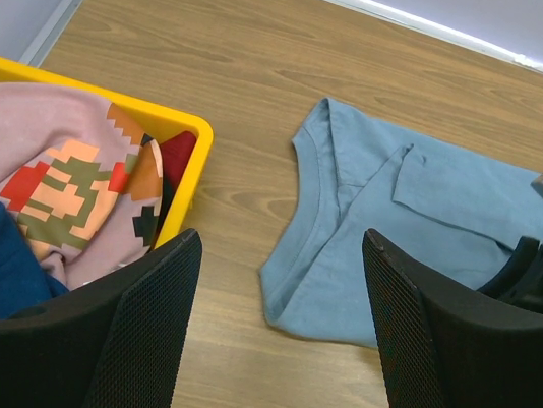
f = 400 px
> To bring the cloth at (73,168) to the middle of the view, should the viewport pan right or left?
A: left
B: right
A: left
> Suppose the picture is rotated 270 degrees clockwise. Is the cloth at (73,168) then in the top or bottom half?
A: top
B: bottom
B: bottom
